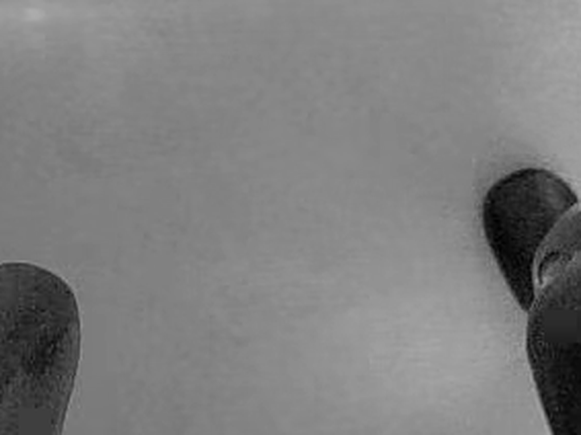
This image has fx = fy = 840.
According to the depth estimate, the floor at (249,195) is 63 cm from the camera.
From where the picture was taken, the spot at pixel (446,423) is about 62 cm away.
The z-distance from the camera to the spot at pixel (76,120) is 64 cm.
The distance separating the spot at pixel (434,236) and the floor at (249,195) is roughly 14 cm.
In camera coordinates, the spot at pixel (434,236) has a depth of 61 cm.
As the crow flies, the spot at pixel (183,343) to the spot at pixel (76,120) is 19 cm.
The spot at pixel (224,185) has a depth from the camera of 63 cm.
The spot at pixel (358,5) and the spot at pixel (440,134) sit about 11 cm from each other.
